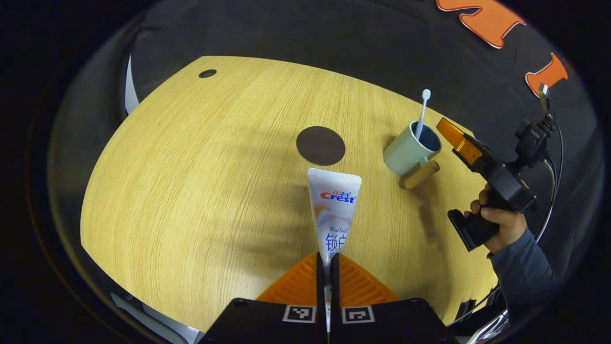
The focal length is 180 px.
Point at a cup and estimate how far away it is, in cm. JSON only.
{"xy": [411, 150], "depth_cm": 29.0}
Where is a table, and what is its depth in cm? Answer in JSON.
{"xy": [188, 196], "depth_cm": 21.0}
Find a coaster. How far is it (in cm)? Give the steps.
Location: (320, 146)
Edge pixels: (296, 146), (345, 146)
Apparent span = 345 - 296 = 49 px
True span ~ 8.9 cm
Depth = focal length * true span / apparent span = 180 * 8.9 / 49 = 32.7 cm
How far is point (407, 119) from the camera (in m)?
0.462
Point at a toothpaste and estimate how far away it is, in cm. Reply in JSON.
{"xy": [332, 212], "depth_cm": 14.5}
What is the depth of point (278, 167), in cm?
28.0
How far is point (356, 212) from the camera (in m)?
0.278
